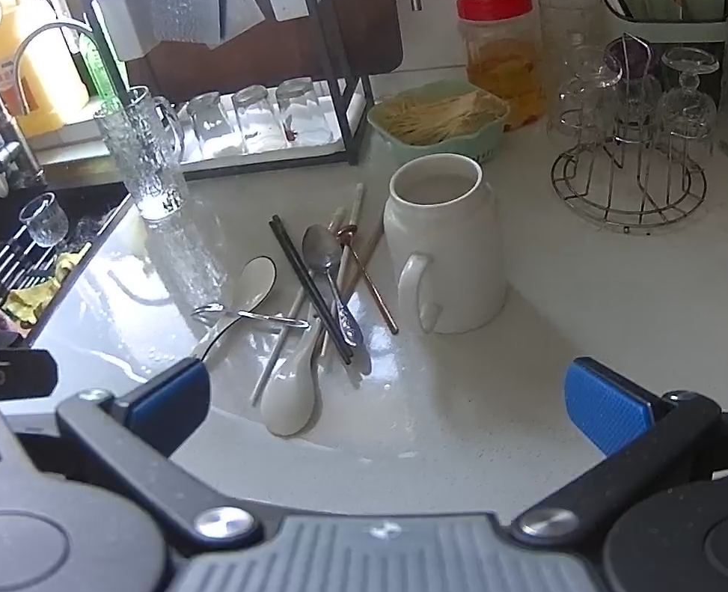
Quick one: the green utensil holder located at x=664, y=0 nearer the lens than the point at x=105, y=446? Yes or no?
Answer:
No
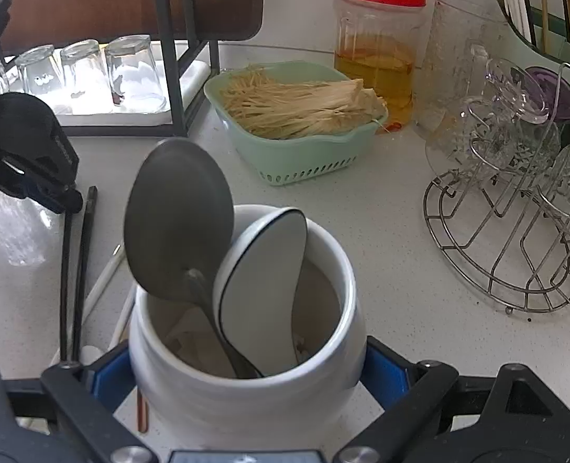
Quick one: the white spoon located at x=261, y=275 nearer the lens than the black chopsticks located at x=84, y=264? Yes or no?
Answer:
Yes
